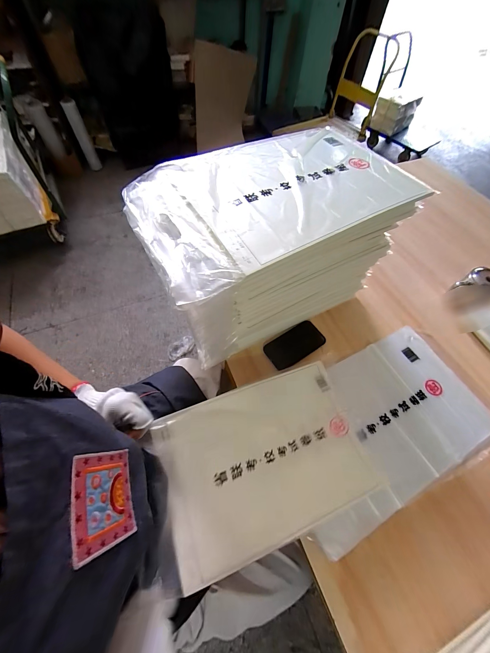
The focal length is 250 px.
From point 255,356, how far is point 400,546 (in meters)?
0.436

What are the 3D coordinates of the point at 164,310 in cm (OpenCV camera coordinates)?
(-53.2, -10.5, 166.6)

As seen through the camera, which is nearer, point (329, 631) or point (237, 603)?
point (237, 603)

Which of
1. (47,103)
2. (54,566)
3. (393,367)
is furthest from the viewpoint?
(47,103)

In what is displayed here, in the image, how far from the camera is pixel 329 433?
48.9 cm

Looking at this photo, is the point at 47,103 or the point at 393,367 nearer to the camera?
the point at 393,367

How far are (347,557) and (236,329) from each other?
439mm

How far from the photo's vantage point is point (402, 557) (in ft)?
1.425

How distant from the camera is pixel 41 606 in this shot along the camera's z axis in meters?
0.168

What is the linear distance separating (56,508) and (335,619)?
18.42 inches

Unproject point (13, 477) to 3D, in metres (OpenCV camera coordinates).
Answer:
(-0.162, 0.106, 0.175)

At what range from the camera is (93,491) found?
23.2cm

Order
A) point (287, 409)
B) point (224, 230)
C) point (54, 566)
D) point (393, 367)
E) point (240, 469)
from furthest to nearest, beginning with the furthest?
point (393, 367) > point (287, 409) > point (240, 469) > point (224, 230) > point (54, 566)

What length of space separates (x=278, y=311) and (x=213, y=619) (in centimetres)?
54.7

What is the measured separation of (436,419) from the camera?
21.58 inches

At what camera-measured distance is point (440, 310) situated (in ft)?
2.228

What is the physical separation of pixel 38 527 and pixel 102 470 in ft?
0.225

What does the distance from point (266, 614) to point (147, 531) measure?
15.44 inches

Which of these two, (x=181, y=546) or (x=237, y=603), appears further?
(x=237, y=603)

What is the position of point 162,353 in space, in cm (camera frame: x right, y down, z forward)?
(-50.9, 16.8, 154.0)

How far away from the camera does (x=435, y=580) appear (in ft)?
1.370

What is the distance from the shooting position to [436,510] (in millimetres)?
466

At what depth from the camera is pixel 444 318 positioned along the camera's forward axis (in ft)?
2.202
